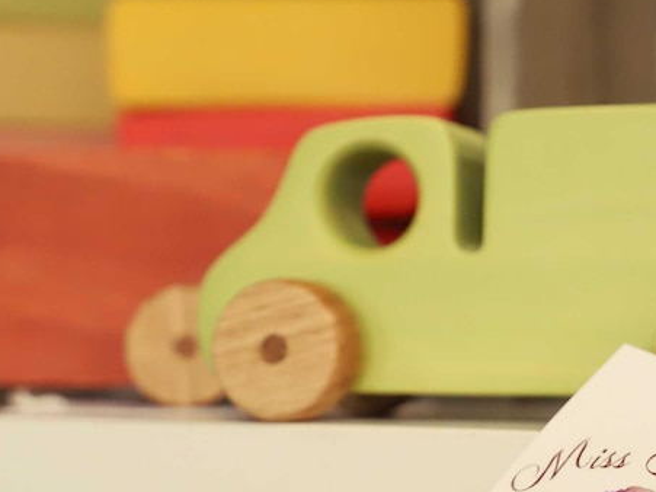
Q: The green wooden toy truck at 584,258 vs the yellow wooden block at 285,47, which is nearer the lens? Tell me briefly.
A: The green wooden toy truck is nearer the lens.
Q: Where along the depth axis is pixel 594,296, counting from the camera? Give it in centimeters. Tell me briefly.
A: Close to 45.2 centimetres.
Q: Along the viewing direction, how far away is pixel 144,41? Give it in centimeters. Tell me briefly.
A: It's roughly 57.0 centimetres from the lens.
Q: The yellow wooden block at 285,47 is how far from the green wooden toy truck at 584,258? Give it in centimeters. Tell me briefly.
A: Around 15.1 centimetres.
